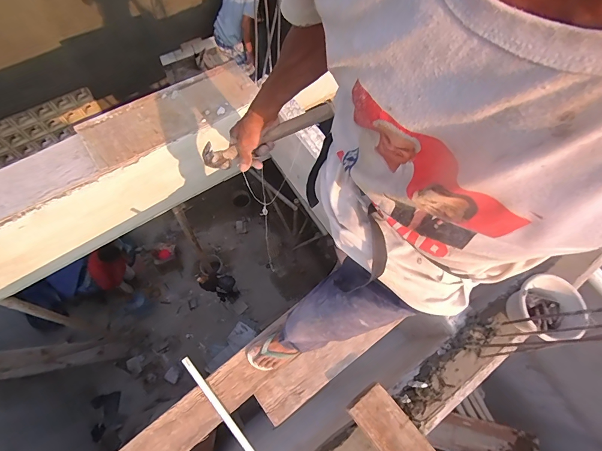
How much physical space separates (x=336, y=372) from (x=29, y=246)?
5.211 feet

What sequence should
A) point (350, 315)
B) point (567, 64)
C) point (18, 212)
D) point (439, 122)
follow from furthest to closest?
point (18, 212)
point (350, 315)
point (439, 122)
point (567, 64)

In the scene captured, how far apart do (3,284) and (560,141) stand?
7.803 ft

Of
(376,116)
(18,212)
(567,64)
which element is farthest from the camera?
(18,212)

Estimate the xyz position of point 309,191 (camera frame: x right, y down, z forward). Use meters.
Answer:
(0.017, -0.065, 0.659)

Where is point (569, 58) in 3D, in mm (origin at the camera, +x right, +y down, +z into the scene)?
(127, -79, 164)

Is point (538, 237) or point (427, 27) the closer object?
point (427, 27)

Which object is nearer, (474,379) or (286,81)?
(286,81)

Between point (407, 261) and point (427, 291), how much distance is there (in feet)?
0.209

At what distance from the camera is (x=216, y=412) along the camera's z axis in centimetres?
119.4

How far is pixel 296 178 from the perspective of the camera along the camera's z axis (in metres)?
2.184

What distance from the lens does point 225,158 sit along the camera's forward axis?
74.4 centimetres

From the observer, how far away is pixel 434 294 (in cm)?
50.7

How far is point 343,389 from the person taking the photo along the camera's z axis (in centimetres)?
222.5

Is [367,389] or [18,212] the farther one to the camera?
[18,212]

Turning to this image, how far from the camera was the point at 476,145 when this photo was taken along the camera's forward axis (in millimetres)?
237

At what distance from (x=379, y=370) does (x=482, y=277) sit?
2.022m

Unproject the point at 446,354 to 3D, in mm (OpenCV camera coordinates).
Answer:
(575, 509, 1365)

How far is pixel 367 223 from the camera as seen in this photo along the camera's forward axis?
1.613 ft

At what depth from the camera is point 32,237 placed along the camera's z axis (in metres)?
1.664

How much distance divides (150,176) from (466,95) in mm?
1822

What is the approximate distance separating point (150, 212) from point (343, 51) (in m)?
2.017

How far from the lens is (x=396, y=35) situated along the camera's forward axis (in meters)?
0.224
